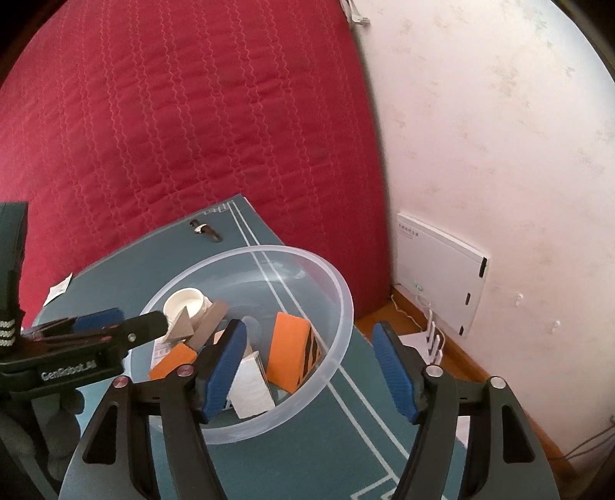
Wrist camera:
distance the spot at pixel (271, 314) and the spot at pixel (399, 297)
Answer in meters.
Approximately 0.925 meters
camera to the spot at pixel (113, 170) distance pls
Answer in meters.
Approximately 0.468 meters
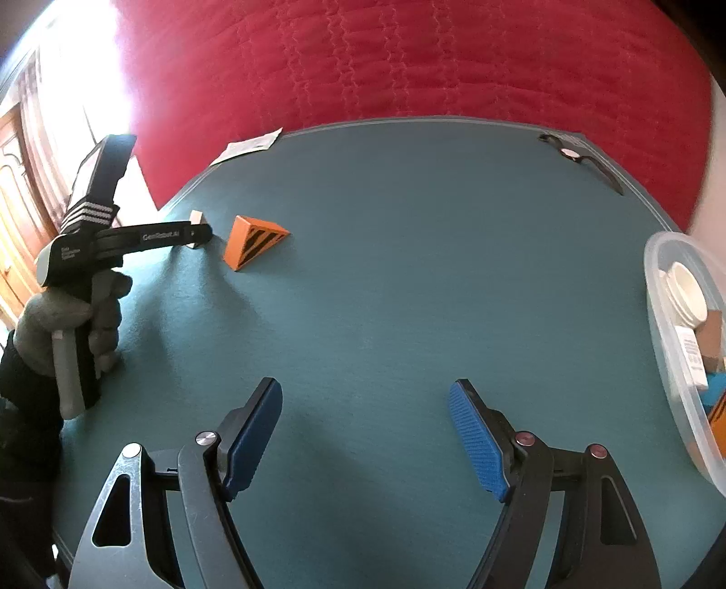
distance the spot at pixel (288, 388) and the spot at pixel (194, 322)
Answer in meters.
Approximately 0.101 meters
camera to the spot at pixel (288, 388) distance pls
Answer in meters.
Approximately 0.137 meters
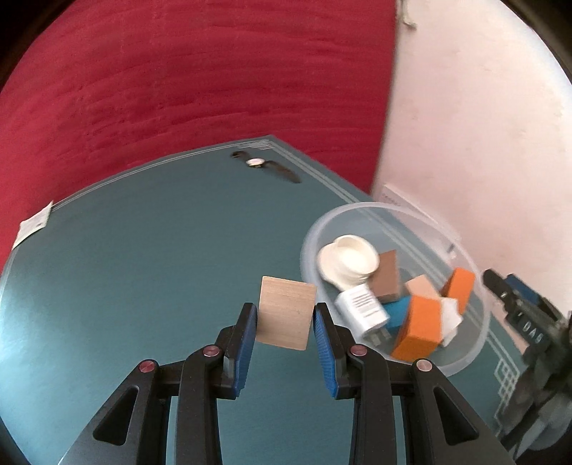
distance the spot at pixel (183, 151) and the spot at pixel (330, 93)
Answer in meters.
Approximately 0.462 meters
camera to the spot at pixel (422, 126) distance pls
Answer in meters.
Approximately 0.600 meters
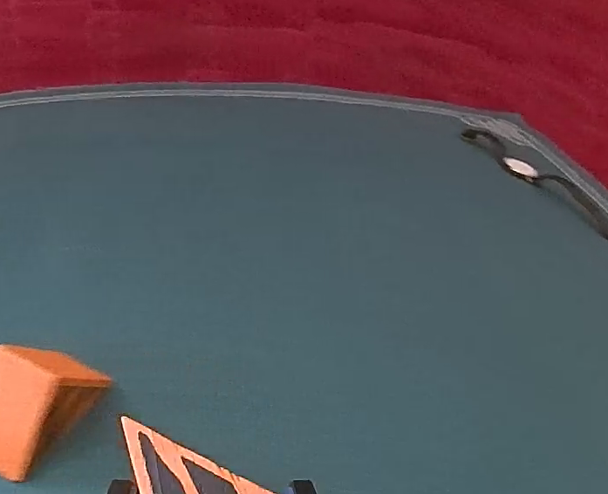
distance the spot at pixel (580, 377) and the spot at pixel (591, 319)
Answer in meters.
Approximately 0.061 meters
camera to the spot at pixel (536, 141) distance pls
Answer in meters.
Approximately 0.560 meters
